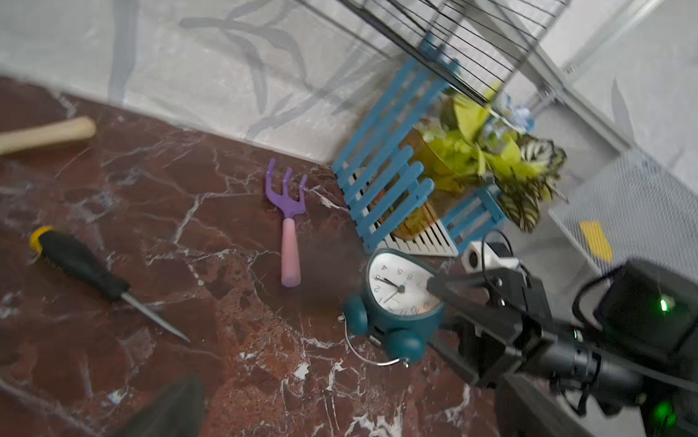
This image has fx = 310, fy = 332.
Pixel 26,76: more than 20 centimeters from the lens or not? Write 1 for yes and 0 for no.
1
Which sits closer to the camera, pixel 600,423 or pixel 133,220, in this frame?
pixel 133,220
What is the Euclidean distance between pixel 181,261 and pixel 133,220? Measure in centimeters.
6.8
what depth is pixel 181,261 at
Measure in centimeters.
35.1
